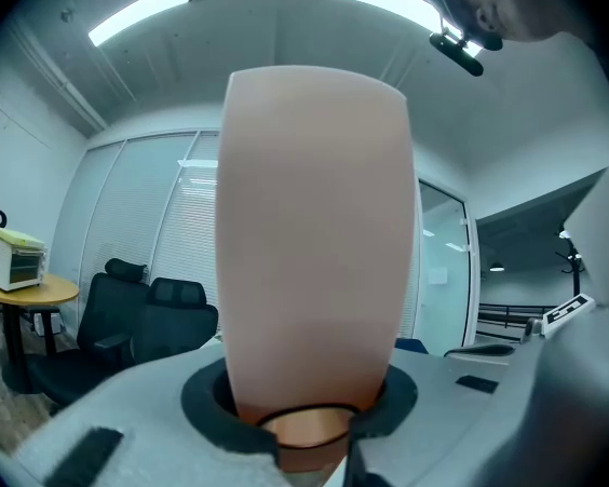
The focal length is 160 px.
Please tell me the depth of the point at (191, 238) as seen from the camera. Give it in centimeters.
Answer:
~104.7cm
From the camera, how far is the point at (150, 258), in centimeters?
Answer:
~95.5cm
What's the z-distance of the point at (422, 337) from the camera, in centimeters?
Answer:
~129.5cm
